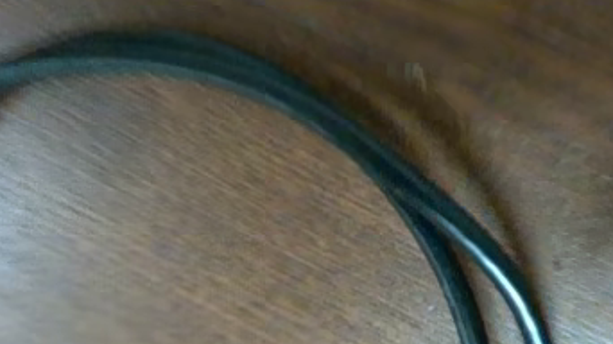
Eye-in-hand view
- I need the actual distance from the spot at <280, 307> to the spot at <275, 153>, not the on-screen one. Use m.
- about 0.035 m
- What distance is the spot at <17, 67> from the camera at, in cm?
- about 13.5 cm
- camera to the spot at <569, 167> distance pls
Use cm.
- about 10.7 cm
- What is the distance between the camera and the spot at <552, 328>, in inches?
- about 4.5 in
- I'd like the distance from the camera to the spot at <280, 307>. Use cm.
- about 13.1 cm
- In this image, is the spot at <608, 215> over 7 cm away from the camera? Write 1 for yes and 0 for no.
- 1
